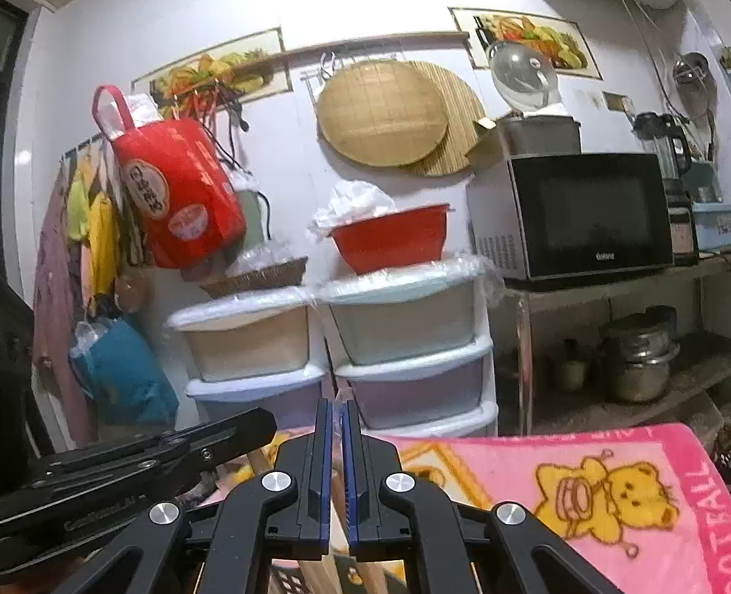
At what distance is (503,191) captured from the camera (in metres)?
0.735

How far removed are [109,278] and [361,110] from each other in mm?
934

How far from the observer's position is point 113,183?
961mm

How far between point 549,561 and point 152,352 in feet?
4.039

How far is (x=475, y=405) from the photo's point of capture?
29.95 inches

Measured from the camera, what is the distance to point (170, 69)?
952mm

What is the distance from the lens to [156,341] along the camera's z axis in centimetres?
102.6

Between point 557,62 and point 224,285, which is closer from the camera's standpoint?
point 224,285

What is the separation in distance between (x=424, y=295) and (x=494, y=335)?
473 mm

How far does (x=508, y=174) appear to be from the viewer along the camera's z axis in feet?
2.237

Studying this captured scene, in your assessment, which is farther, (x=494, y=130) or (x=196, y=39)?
(x=196, y=39)

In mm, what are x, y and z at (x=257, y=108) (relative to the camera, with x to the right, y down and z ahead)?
(-324, -600, 981)

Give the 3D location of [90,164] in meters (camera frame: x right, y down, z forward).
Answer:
(-0.971, -0.505, 0.941)

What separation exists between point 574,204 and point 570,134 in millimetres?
179

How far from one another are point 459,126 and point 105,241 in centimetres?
115.9

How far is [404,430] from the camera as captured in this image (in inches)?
29.23

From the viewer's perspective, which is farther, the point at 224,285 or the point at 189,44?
the point at 189,44

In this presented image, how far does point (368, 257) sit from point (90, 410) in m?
1.098

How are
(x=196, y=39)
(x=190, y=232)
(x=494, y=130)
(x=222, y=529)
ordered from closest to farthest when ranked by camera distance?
(x=222, y=529)
(x=494, y=130)
(x=190, y=232)
(x=196, y=39)

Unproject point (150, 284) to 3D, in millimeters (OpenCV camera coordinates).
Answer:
(-684, -50, 996)

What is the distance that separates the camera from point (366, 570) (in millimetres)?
177

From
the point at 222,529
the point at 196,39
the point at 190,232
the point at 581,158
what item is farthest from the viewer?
the point at 196,39

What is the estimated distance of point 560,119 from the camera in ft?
2.066
